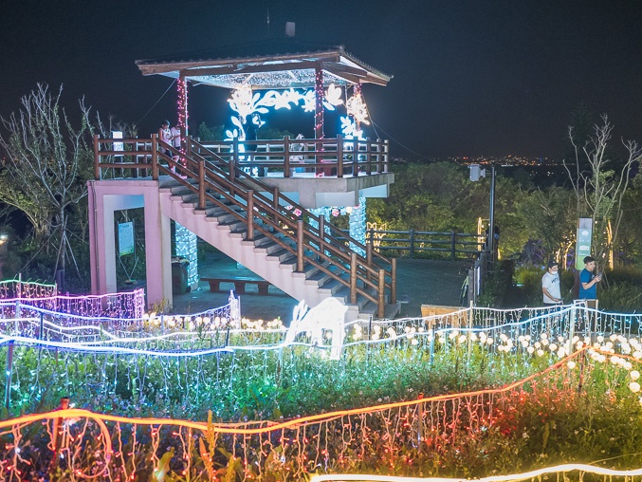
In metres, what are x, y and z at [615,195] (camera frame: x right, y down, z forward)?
(8.30, -1.28, 18.32)

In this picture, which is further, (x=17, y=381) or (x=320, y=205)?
(x=320, y=205)

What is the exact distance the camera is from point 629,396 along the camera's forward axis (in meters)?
6.26

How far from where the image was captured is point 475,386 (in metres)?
6.22

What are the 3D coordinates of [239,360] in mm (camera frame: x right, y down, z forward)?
(-914, 1326, 7233)

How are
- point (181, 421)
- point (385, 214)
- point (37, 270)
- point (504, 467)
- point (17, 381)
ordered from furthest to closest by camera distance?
1. point (385, 214)
2. point (37, 270)
3. point (17, 381)
4. point (504, 467)
5. point (181, 421)

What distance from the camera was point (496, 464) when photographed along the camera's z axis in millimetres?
4836

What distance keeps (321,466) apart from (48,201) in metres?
14.4

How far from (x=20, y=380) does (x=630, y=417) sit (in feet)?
17.9

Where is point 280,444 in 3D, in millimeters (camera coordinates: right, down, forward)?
(-296, 1461, 4688)

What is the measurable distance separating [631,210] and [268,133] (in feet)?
41.0

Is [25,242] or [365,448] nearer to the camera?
[365,448]

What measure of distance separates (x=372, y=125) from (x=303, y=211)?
14.6 feet

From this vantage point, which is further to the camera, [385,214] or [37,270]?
[385,214]

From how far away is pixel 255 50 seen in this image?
13937mm

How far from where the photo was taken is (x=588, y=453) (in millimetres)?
5145

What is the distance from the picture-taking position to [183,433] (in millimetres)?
4826

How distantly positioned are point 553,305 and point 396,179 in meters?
17.1

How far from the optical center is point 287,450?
4.99m

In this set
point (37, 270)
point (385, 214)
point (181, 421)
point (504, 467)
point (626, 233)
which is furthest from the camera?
point (385, 214)

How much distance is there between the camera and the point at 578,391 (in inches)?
234

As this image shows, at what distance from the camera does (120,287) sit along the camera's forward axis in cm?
1440

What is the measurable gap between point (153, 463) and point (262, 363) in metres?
2.80
